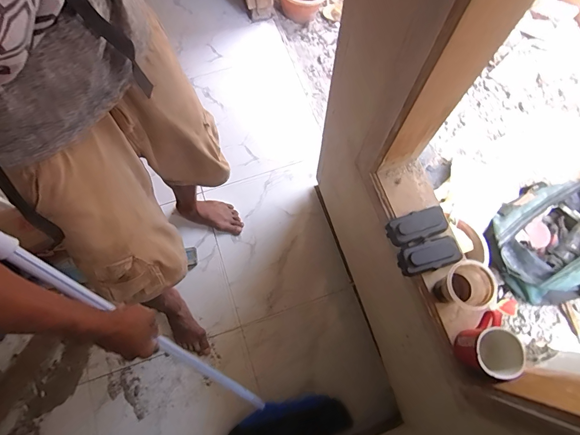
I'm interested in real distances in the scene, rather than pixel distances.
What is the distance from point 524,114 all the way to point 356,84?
1.200 meters

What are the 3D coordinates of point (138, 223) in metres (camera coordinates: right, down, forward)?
(-0.276, 0.011, 0.629)

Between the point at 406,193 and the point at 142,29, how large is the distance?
506mm

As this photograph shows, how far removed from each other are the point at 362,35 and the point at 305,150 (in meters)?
0.811

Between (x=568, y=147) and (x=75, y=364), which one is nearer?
(x=75, y=364)

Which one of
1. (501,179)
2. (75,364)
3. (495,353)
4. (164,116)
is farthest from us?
(501,179)

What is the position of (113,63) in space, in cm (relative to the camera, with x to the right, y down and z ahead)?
(-25.2, -22.0, 49.4)

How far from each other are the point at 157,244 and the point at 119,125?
0.805ft

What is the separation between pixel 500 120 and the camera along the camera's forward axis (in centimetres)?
138.2

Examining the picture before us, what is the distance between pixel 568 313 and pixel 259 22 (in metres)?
1.597

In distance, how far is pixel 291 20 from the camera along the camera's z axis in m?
1.495

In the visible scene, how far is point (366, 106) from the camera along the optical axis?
1.846ft

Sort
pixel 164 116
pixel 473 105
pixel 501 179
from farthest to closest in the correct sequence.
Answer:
pixel 473 105 → pixel 501 179 → pixel 164 116

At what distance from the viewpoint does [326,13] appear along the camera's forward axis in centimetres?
152.0

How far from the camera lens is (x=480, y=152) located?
1.346 m

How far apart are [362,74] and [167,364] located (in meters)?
1.008

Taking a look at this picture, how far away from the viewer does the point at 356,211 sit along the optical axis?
80.4 cm

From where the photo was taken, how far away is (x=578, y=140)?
1.367 m

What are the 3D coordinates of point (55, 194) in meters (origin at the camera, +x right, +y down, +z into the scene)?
(-0.331, -0.033, 0.490)

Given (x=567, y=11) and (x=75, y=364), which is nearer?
(x=75, y=364)

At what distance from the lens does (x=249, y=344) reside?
109.4 cm

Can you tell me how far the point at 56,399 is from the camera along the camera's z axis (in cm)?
105.1

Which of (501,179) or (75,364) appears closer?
(75,364)
